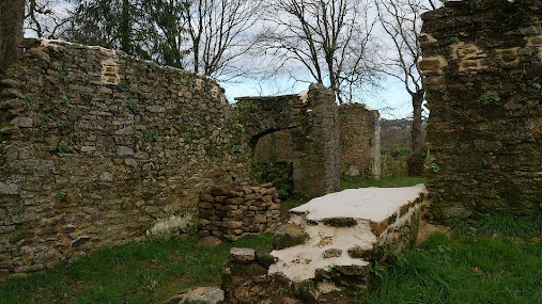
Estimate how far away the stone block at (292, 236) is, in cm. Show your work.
Edges: (272, 244), (308, 235)
Physical size: about 33.3 cm
Size in pixels = sqrt((308 - 272)^2 + (244 - 235)^2) = 37 px
Focal length: about 390 px
Depth = focal length * physical size / size in pixels = 390 * 33.3 / 37 = 351.0 cm
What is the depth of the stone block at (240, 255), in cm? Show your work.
Edges: (228, 254), (256, 256)
Physical size: about 23.5 cm
Size in pixels = sqrt((256 - 228)^2 + (256 - 254)^2) = 28 px
Depth = focal length * physical size / size in pixels = 390 * 23.5 / 28 = 327.3 cm
